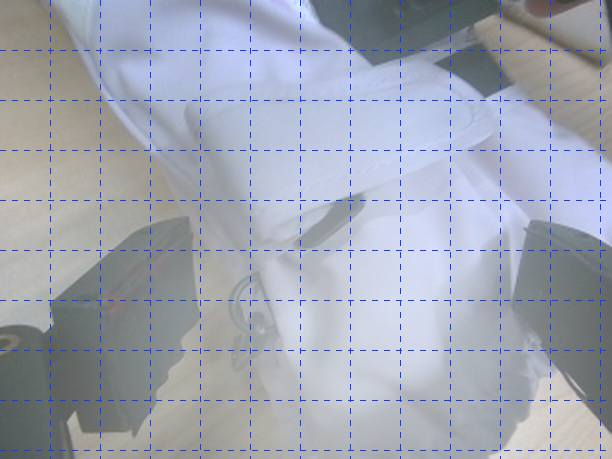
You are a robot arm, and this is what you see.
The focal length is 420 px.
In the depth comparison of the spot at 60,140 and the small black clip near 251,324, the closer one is the small black clip near 251,324.
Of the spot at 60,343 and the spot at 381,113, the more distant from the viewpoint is the spot at 381,113.
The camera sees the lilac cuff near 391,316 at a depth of 8.1 cm.
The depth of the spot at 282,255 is 8.4 cm.
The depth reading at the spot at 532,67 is 20.3 cm.
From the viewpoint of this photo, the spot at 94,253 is 11.9 cm away.
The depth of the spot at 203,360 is 11.5 cm.
